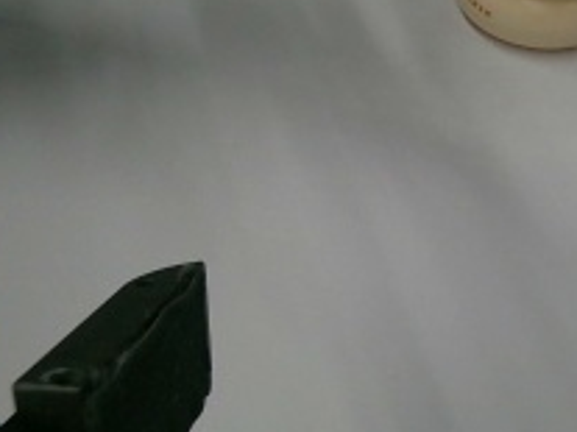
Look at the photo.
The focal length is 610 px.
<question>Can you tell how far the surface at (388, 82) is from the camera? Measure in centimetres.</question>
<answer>31.9 centimetres, roughly.</answer>
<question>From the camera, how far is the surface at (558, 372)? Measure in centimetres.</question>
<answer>Estimated at 21.5 centimetres.</answer>
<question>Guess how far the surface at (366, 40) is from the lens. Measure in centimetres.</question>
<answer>Approximately 34.0 centimetres.</answer>
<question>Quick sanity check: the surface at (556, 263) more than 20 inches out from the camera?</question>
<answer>no</answer>
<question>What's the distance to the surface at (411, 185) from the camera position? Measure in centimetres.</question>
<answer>The surface at (411, 185) sits about 27.7 centimetres away.</answer>
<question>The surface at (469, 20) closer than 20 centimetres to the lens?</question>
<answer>no</answer>
